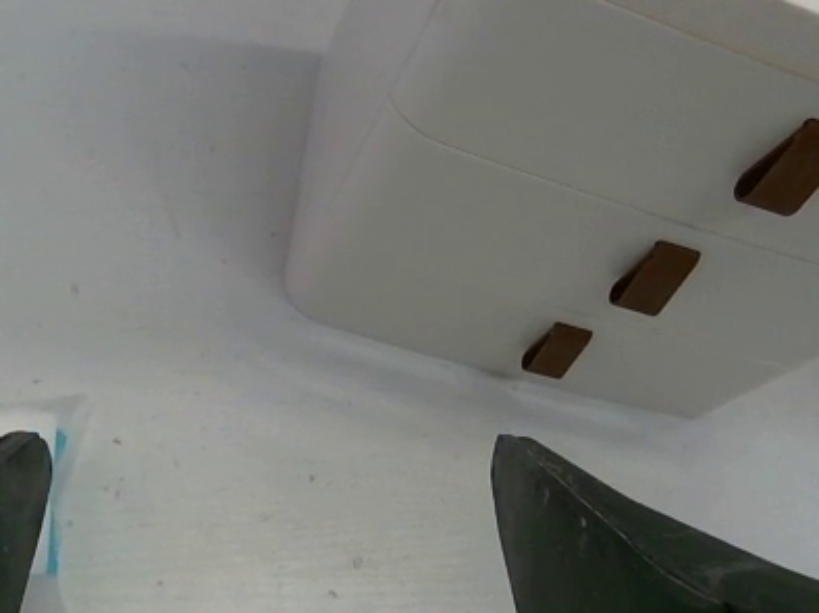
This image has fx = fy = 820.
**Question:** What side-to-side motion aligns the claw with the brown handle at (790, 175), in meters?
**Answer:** 0.18 m right.

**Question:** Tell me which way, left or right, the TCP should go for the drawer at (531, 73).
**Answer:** Right.

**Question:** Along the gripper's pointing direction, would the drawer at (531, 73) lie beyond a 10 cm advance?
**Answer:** Yes.

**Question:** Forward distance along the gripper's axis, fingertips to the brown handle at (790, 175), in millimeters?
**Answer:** 146 mm.

